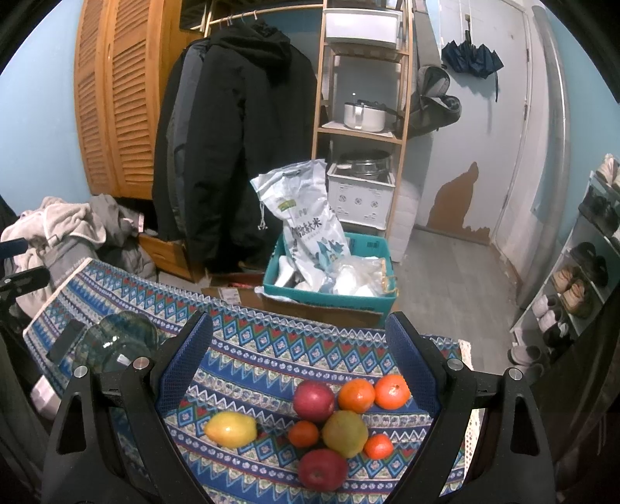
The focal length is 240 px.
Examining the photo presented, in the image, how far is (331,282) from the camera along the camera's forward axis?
0.64 m

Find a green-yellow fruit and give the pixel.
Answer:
[344, 433]

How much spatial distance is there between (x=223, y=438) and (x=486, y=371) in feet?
3.36

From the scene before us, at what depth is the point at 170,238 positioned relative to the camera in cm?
77.9

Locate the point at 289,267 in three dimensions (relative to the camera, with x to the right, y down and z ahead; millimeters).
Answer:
(-31, 49, 703)

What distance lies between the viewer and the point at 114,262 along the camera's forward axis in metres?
0.84

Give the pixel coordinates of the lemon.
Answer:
(231,428)

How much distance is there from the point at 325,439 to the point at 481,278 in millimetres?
1379

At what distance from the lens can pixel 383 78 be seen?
0.75 meters

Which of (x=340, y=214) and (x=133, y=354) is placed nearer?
(x=133, y=354)

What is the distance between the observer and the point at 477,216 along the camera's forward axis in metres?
1.37

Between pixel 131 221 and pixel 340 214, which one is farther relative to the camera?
pixel 131 221

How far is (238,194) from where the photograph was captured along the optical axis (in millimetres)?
708

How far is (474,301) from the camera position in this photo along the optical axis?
39.63 inches

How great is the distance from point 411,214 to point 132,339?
119.4 centimetres

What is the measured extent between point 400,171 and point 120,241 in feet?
3.81

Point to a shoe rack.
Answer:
(573, 279)

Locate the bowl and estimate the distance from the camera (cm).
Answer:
(116, 342), 39.9 cm

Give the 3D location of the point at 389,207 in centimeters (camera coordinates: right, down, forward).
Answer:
(29.5, -14.3, 74.3)

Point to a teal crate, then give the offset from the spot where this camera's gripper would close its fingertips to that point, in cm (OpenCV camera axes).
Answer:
[328, 298], offset (7.1, 8.3, 46.0)

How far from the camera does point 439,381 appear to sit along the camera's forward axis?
61 mm

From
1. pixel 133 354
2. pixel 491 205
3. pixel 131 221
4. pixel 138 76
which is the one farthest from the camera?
pixel 491 205
